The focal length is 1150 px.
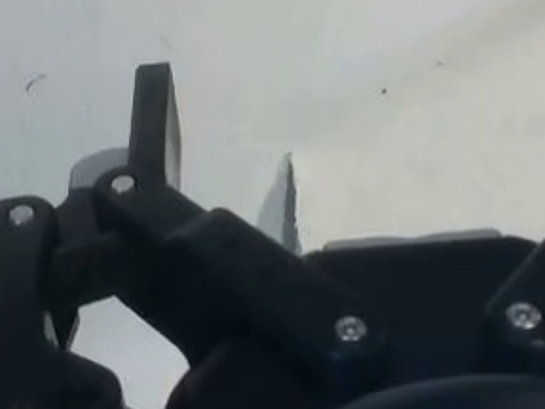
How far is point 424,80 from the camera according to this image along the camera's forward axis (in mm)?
649

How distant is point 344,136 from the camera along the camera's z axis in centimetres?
67.0

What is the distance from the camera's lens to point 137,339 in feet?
2.515

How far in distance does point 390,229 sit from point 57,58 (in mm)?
227

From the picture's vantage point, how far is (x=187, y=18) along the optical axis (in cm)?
62.4

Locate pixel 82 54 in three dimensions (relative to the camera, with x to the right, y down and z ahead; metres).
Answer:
(-0.105, -0.083, 0.636)

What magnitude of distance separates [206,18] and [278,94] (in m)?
0.062

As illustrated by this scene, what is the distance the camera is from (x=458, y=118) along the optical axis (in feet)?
2.178

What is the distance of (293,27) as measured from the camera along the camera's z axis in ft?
2.059

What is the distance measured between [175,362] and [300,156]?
0.185 meters

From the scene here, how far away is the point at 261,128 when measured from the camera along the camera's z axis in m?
0.667

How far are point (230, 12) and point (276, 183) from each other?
116 mm

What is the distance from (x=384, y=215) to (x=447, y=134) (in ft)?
0.222

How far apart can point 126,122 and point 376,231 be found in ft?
0.553

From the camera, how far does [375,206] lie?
702mm

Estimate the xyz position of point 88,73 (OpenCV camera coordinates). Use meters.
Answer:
(-0.103, -0.073, 0.644)

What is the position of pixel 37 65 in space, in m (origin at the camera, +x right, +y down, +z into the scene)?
(-0.131, -0.077, 0.641)

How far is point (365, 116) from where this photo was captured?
66.2 centimetres
